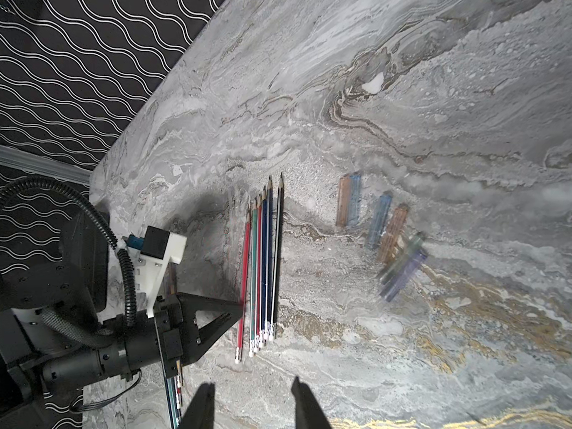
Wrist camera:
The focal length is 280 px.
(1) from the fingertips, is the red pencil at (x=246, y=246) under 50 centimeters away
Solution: Yep
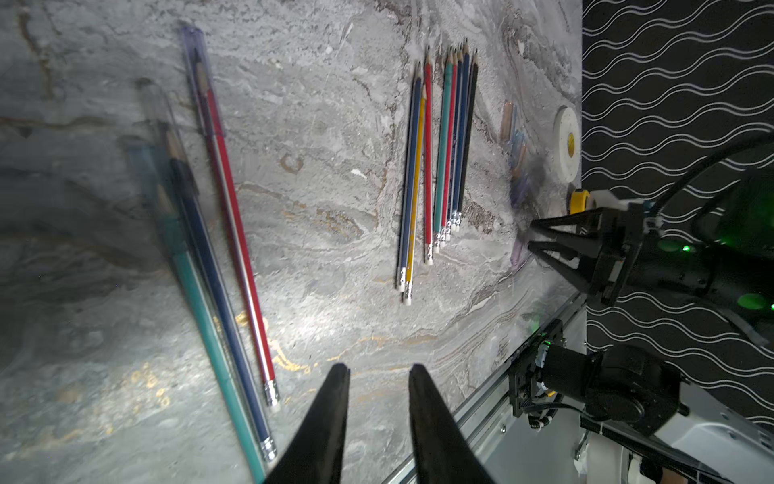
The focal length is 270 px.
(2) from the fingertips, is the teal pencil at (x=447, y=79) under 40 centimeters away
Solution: Yep
